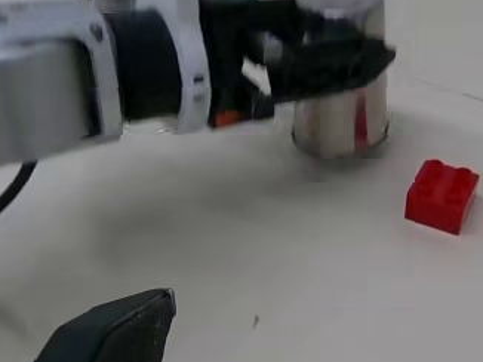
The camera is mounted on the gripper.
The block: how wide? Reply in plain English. Something like 1.3 in.
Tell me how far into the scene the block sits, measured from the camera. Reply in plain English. The depth is 12.0 in.
